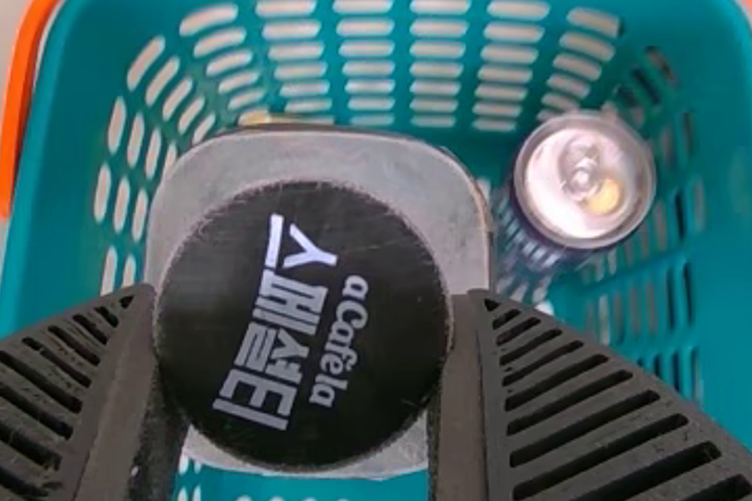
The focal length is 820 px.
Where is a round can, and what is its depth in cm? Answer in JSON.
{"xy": [577, 195], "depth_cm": 31.8}
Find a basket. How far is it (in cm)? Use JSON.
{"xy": [456, 26], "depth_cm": 36.8}
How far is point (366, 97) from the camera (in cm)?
43.3
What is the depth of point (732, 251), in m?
0.282
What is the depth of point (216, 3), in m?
0.348
